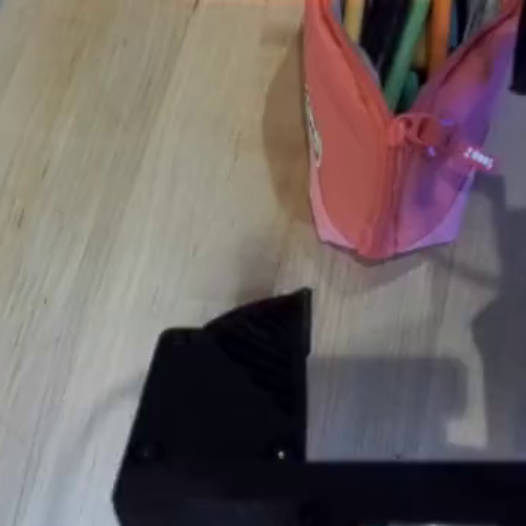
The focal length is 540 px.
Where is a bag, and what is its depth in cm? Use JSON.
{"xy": [394, 163], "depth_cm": 22.7}
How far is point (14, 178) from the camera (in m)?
0.306
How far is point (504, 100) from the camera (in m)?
0.321
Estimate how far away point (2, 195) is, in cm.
30.4
